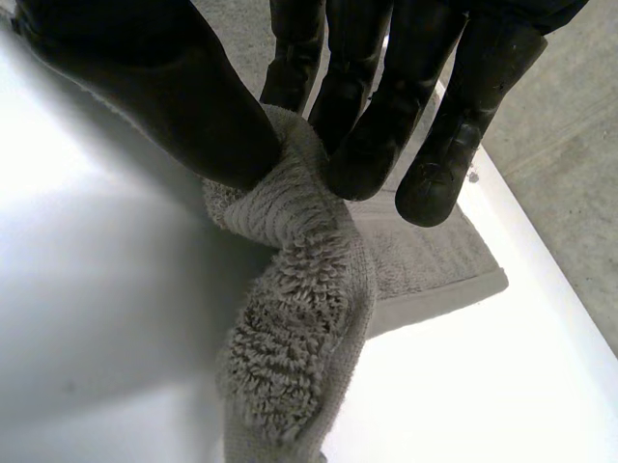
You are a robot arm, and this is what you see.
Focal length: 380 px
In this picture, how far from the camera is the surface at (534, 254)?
~22.1 inches.

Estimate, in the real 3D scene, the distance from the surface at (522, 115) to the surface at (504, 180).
~4.5 inches.

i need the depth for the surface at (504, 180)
~25.7 inches.

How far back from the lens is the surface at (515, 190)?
~25.3 inches.

